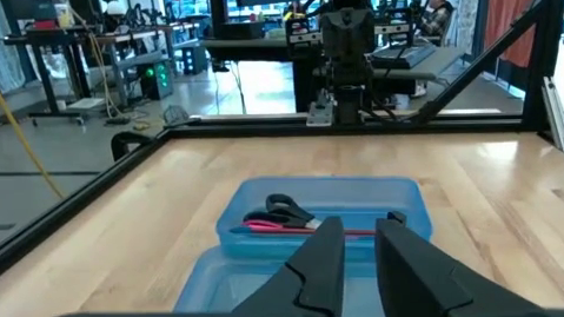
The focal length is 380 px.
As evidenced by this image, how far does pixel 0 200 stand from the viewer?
2.652 metres

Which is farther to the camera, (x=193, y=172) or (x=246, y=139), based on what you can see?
(x=246, y=139)

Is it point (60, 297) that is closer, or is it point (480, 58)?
point (60, 297)

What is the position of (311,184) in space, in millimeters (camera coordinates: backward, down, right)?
(-494, 34, 39)

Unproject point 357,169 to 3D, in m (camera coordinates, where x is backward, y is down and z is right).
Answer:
(-0.611, 0.017, 0.123)

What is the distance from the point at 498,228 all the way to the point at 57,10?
4.482m

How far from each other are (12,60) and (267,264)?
487.8 cm

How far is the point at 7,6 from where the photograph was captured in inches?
154.99

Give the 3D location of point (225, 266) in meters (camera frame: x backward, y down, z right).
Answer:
(-0.369, 0.103, -0.053)

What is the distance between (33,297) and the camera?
39.4cm

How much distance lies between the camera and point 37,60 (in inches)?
158.64

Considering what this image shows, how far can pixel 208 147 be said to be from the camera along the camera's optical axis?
0.769 m

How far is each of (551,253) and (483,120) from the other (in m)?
0.428

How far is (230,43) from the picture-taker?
1.280 metres

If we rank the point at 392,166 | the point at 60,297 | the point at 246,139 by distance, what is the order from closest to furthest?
the point at 60,297, the point at 392,166, the point at 246,139

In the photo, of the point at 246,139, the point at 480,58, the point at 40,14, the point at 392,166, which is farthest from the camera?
the point at 40,14

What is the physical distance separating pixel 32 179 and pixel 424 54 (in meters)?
2.933

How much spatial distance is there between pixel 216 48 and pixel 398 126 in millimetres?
782

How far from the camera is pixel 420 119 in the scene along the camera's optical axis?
0.745 metres

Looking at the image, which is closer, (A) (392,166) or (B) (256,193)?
(B) (256,193)

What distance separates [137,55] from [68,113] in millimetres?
949

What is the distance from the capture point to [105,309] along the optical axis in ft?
1.201

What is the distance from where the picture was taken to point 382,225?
96mm
